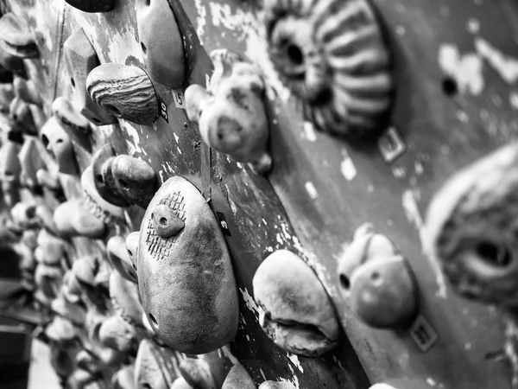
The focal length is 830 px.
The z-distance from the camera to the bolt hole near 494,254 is 50.0 cm.
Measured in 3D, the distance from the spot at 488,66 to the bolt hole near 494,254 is 11.3 cm.
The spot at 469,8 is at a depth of 50.6 cm.
